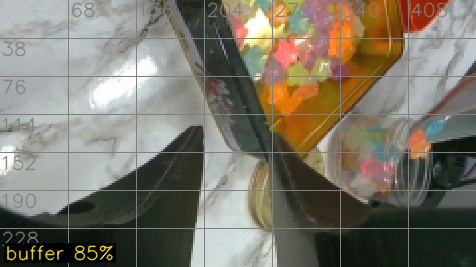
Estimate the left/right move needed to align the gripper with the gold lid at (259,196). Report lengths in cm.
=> right 1.4
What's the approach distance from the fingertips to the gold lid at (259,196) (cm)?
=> 4.8
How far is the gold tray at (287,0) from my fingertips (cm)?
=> 16.6
